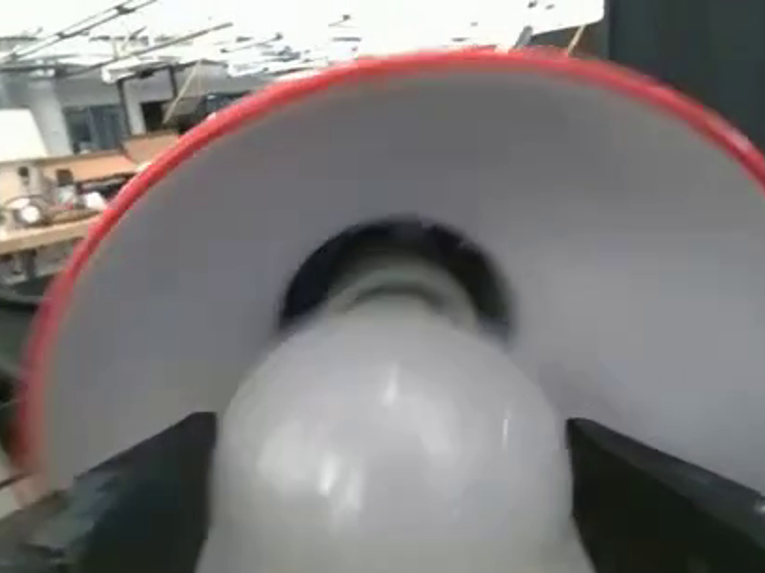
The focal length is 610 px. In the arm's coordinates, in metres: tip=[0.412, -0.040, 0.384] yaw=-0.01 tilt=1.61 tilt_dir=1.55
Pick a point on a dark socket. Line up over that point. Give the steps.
Dark socket: pixel (396, 281)
Spot straight below the gripper: (393, 443)
Error right in the image ~ 0.006 m
Error up in the image ~ 0.025 m
Image right, in the arm's axes = (cos(yaw), sin(yaw)) = (cos(-0.01), sin(-0.01)) = (1.000, -0.010)
Image up, in the arm's axes = (-sin(yaw), cos(yaw)) = (0.010, 1.000)
Move = error right * image right + error up * image up = 0.006 * (1.000, -0.010) + 0.025 * (0.010, 1.000) = (0.006, 0.025) m
New position = tip + move = (0.412, -0.040) + (0.006, 0.025) = (0.418, -0.015) m
Distance to move = sqrt(0.006**2 + 0.025**2) = 0.026 m
Lined up before moving (within 0.02 m)? 0.026 >= 0.02, so no
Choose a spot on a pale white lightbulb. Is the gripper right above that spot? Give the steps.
Pale white lightbulb: pixel (383, 467)
Spot straight below the gripper: (393, 443)
Error right in the image ~ -0.003 m
Error up in the image ~ -0.019 m
Image right, in the arm's axes = (cos(yaw), sin(yaw)) = (cos(-0.01), sin(-0.01)) = (1.000, -0.010)
Image up, in the arm's axes = (-sin(yaw), cos(yaw)) = (0.010, 1.000)
Move = error right * image right + error up * image up = -0.003 * (1.000, -0.010) + (-0.019) * (0.010, 1.000) = (-0.003, -0.019) m
New position = tip + move = (0.412, -0.040) + (-0.003, -0.019) = (0.409, -0.059) m
Distance to move = sqrt((-0.003)**2 + (-0.019)**2) = 0.019 m
Lined up (within 0.02 m)? 0.019 < 0.02, so yes
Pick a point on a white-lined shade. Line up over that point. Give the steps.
White-lined shade: pixel (645, 263)
Spot straight below the gripper: (393, 443)
Error right in the image ~ 0.053 m
Error up in the image ~ 0.016 m
Image right, in the arm's axes = (cos(yaw), sin(yaw)) = (cos(-0.01), sin(-0.01)) = (1.000, -0.010)
Image up, in the arm's axes = (-sin(yaw), cos(yaw)) = (0.010, 1.000)
Move = error right * image right + error up * image up = 0.053 * (1.000, -0.010) + 0.016 * (0.010, 1.000) = (0.053, 0.015) m
New position = tip + move = (0.412, -0.040) + (0.053, 0.015) = (0.465, -0.025) m
Distance to move = sqrt(0.053**2 + 0.015**2) = 0.055 m
Lined up before moving (within 0.02 m)? 0.055 >= 0.02, so no
